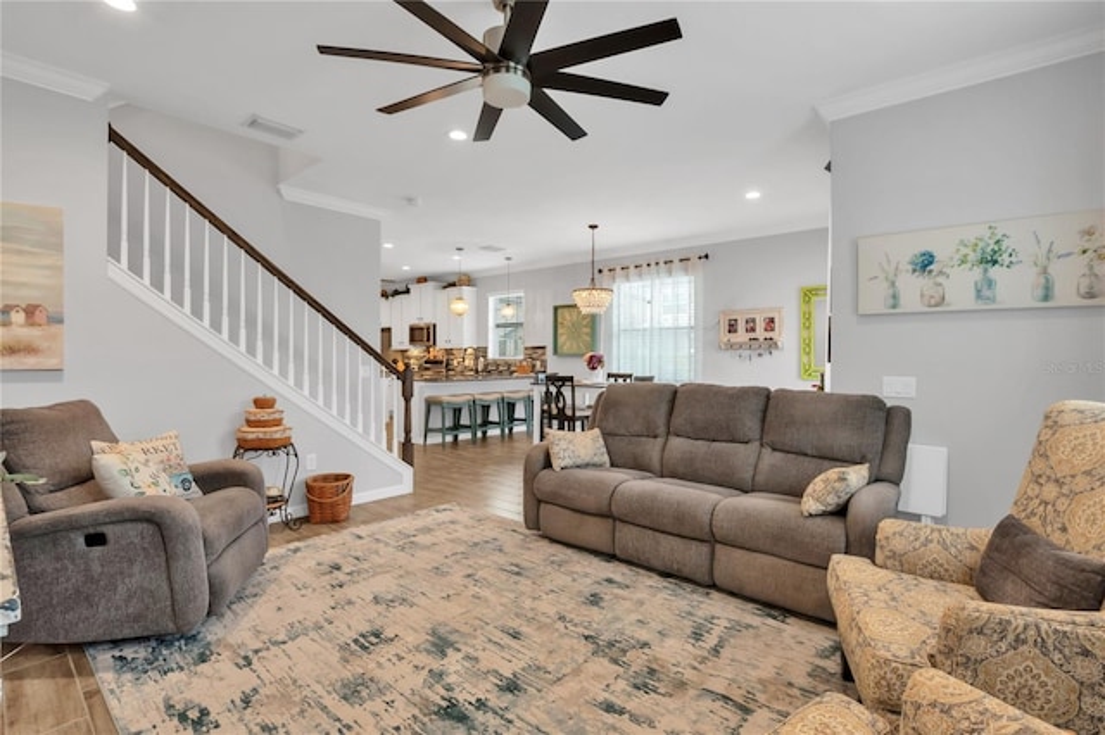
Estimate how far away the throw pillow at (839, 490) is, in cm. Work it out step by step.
Edge pixels: (802, 494), (866, 485)
Real size ≈ 30.8 cm
Size in the image = √((866 − 802)² + (494 − 485)²) = 65 px
Focal length ≈ 540 px
Distance = focal length × real size / size in the image = 540 × 30.8 / 65 = 255.9 cm
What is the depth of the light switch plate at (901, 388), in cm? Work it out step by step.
Edge pixels: (881, 386), (917, 387)
Real size ≈ 21.4 cm
Size in the image = √((917 − 881)² + (387 − 386)²) = 36 px
Distance = focal length × real size / size in the image = 540 × 21.4 / 36 = 321.0 cm
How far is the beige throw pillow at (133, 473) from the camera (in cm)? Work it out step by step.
Edge pixels: (94, 477), (168, 477)
Real size ≈ 34.8 cm
Size in the image = 168 − 94 = 74 px
Distance = focal length × real size / size in the image = 540 × 34.8 / 74 = 253.9 cm
